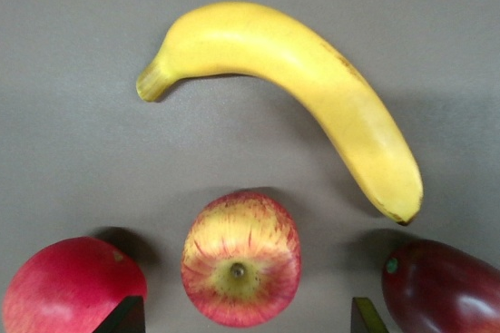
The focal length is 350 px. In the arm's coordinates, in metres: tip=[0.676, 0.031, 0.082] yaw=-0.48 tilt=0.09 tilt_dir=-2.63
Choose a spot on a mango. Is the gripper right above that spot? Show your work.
Mango: pixel (470, 308)
Where the gripper would land: (252, 292)
Error right in the image ≈ 0.119 m
Error up in the image ≈ -0.015 m
Image right, in the arm's axes = (cos(yaw), sin(yaw)) = (cos(-0.48), sin(-0.48)) = (0.887, -0.462)
Image up, in the arm's axes = (-sin(yaw), cos(yaw)) = (0.462, 0.887)
Move = error right · image right + error up · image up = 0.119 · (0.887, -0.462) + (-0.015) · (0.462, 0.887) = (0.099, -0.068) m
Goal = tip + move = (0.676, 0.031) + (0.099, -0.068) = (0.775, -0.037) m
Length of the move = √(0.099² + (-0.068)²) = 0.120 m
Lined up (within 0.02 m)? 0.120 ≥ 0.02, so no
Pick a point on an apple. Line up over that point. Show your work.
Apple: pixel (240, 257)
Where the gripper would land: (252, 292)
Error right in the image ≈ -0.005 m
Error up in the image ≈ 0.020 m
Image right, in the arm's axes = (cos(yaw), sin(yaw)) = (cos(-0.48), sin(-0.48)) = (0.887, -0.462)
Image up, in the arm's axes = (-sin(yaw), cos(yaw)) = (0.462, 0.887)
Move = error right · image right + error up · image up = -0.005 · (0.887, -0.462) + 0.020 · (0.462, 0.887) = (0.005, 0.020) m
Goal = tip + move = (0.676, 0.031) + (0.005, 0.020) = (0.681, 0.051) m
Length of the move = √(0.005² + 0.020²) = 0.021 m
Lined up already (within 0.02 m)? 0.021 ≥ 0.02, so no
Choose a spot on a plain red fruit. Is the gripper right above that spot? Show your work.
Plain red fruit: pixel (70, 294)
Where the gripper would land: (252, 292)
Error right in the image ≈ -0.101 m
Error up in the image ≈ -0.002 m
Image right, in the arm's axes = (cos(yaw), sin(yaw)) = (cos(-0.48), sin(-0.48)) = (0.887, -0.462)
Image up, in the arm's axes = (-sin(yaw), cos(yaw)) = (0.462, 0.887)
Move = error right · image right + error up · image up = -0.101 · (0.887, -0.462) + (-0.002) · (0.462, 0.887) = (-0.091, 0.045) m
Goal = tip + move = (0.676, 0.031) + (-0.091, 0.045) = (0.585, 0.076) m
Length of the move = √((-0.091)² + 0.045²) = 0.102 m
Lined up (within 0.02 m)? 0.102 ≥ 0.02, so no
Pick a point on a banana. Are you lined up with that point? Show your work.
Banana: pixel (313, 98)
Where the gripper would land: (252, 292)
Error right in the image ≈ 0.034 m
Error up in the image ≈ 0.101 m
Image right, in the arm's axes = (cos(yaw), sin(yaw)) = (cos(-0.48), sin(-0.48)) = (0.887, -0.462)
Image up, in the arm's axes = (-sin(yaw), cos(yaw)) = (0.462, 0.887)
Move = error right · image right + error up · image up = 0.034 · (0.887, -0.462) + 0.101 · (0.462, 0.887) = (0.077, 0.074) m
Goal = tip + move = (0.676, 0.031) + (0.077, 0.074) = (0.753, 0.105) m
Length of the move = √(0.077² + 0.074²) = 0.107 m
Lined up (within 0.02 m)? 0.107 ≥ 0.02, so no
